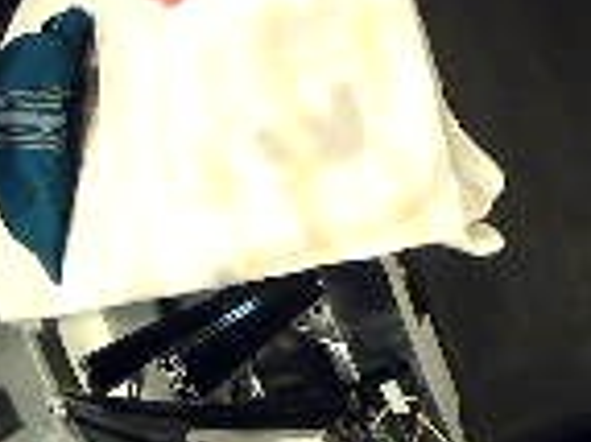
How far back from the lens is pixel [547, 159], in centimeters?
around 58.3 cm
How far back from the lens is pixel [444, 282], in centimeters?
around 74.8 cm
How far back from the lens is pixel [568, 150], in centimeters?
around 55.2 cm
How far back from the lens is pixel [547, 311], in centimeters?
around 61.8 cm
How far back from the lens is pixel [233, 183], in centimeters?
around 24.6 cm
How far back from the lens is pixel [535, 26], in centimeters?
around 55.9 cm
